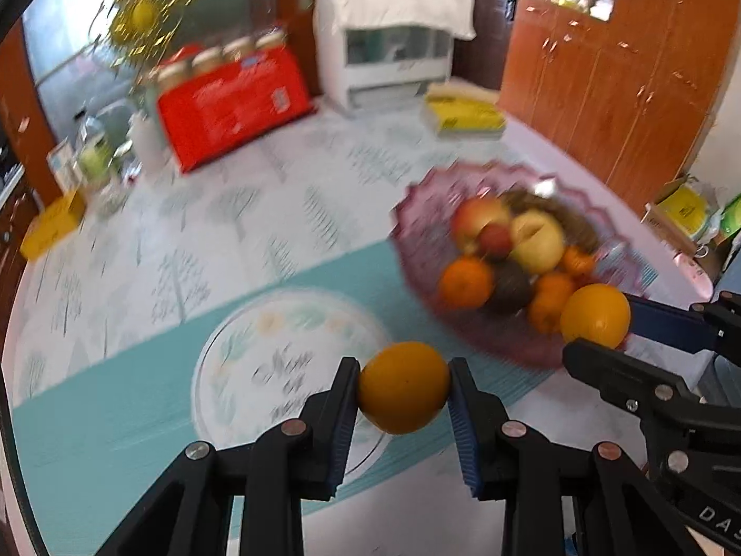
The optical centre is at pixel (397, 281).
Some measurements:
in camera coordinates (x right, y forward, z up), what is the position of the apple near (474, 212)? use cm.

(7.4, 30.4, 7.1)

